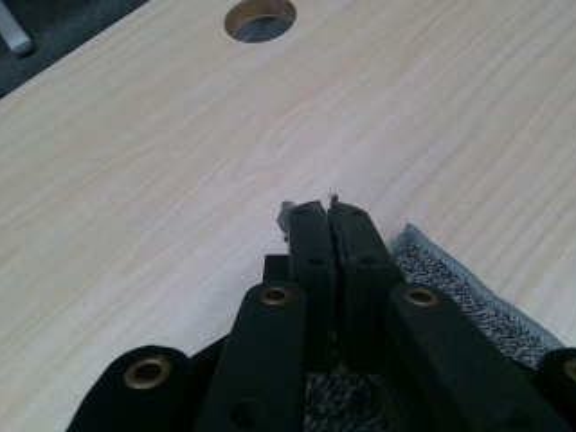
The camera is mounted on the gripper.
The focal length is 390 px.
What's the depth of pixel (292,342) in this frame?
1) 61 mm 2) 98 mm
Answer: 1
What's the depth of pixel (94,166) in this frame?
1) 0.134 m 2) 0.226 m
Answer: 2
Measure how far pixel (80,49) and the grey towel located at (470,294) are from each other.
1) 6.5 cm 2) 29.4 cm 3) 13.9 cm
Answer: 2
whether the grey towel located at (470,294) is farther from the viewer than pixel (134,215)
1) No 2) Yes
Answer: 1
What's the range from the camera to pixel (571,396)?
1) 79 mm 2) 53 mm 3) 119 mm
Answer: 2
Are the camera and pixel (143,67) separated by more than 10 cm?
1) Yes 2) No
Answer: 1
